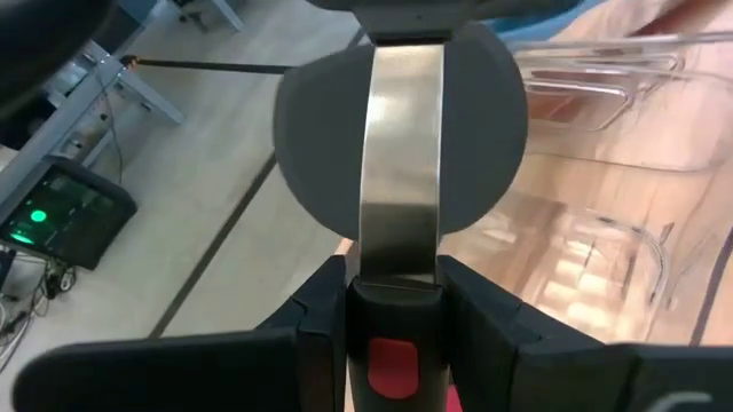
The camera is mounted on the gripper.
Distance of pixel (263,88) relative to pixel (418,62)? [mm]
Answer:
A string stretched from pixel (418,62) to pixel (263,88) would measure 2361 millimeters.
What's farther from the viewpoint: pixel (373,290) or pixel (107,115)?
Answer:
From the camera's viewpoint, the farther of pixel (373,290) and pixel (107,115) is pixel (107,115).
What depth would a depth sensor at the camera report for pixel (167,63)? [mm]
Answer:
Seen from the camera, pixel (167,63) lies at a depth of 3250 millimeters.
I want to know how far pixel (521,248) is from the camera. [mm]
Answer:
The distance between the camera and pixel (521,248) comes out to 233 millimeters.
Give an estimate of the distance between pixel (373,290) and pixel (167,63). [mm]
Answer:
The straight-line distance between pixel (373,290) and pixel (167,63) is 3860 millimeters.
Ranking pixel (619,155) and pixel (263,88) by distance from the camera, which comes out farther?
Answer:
Of pixel (619,155) and pixel (263,88), the camera is farther from pixel (263,88).
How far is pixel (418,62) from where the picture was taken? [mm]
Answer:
The picture puts pixel (418,62) at a depth of 86 millimeters.
